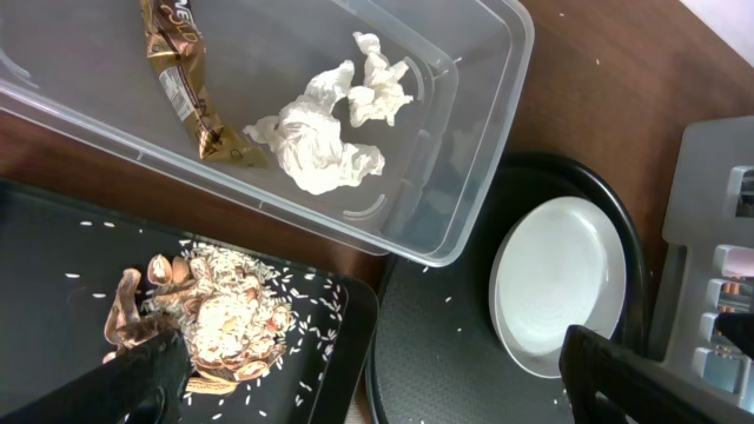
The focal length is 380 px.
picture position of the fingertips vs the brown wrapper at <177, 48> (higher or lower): Lower
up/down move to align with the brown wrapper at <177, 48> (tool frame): Up: 6 cm
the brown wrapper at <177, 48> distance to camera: 23 cm
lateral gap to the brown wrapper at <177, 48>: Left: 12 cm
